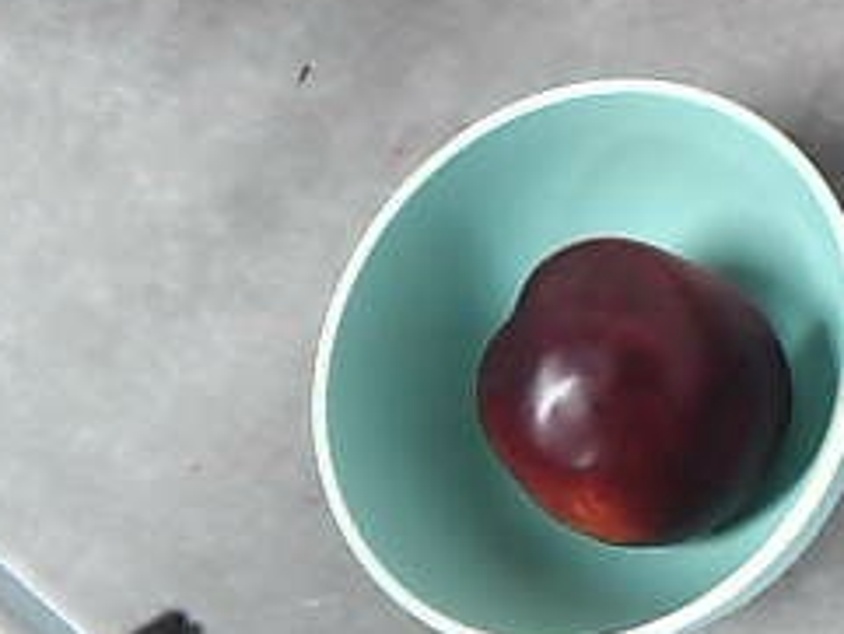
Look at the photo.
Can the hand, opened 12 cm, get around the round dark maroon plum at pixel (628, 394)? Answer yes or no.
yes
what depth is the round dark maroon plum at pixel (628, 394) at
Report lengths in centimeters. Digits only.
30.0
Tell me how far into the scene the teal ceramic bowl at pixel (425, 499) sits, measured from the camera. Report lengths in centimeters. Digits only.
33.5
